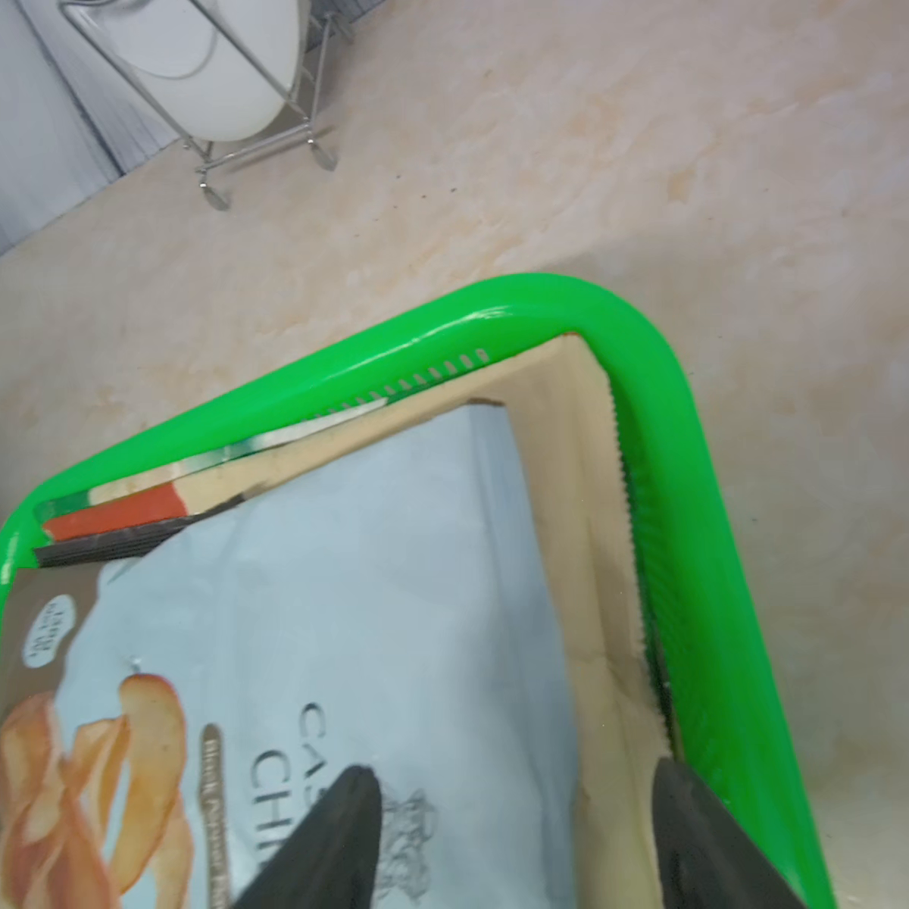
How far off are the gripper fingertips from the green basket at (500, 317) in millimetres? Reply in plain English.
The straight-line distance between the gripper tips and the green basket at (500, 317) is 140 mm.
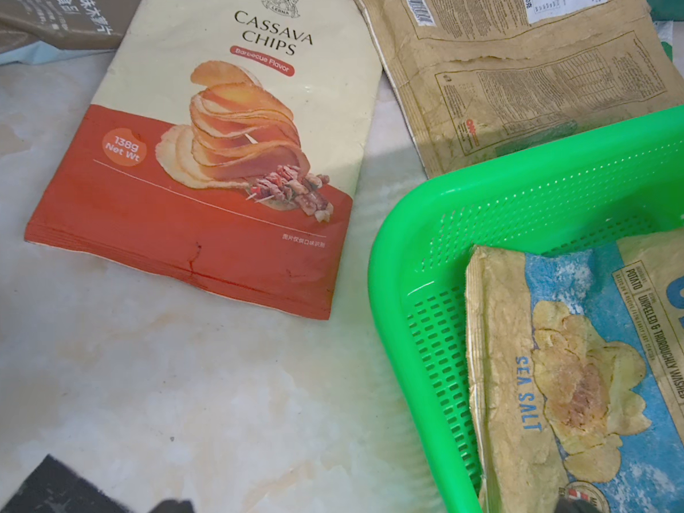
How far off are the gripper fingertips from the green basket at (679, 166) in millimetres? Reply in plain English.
The straight-line distance between the gripper tips and the green basket at (679, 166) is 393 mm.
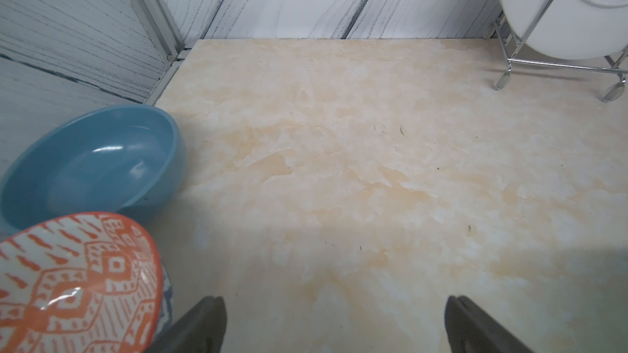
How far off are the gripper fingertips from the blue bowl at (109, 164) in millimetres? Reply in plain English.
The straight-line distance between the gripper tips and the blue bowl at (109, 164) is 222 mm.
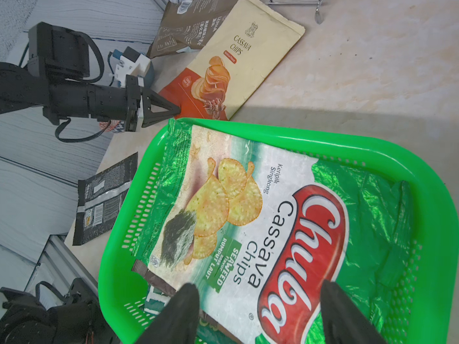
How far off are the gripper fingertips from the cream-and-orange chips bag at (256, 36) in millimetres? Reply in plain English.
The straight-line distance between the gripper tips and the cream-and-orange chips bag at (256, 36) is 432 mm.
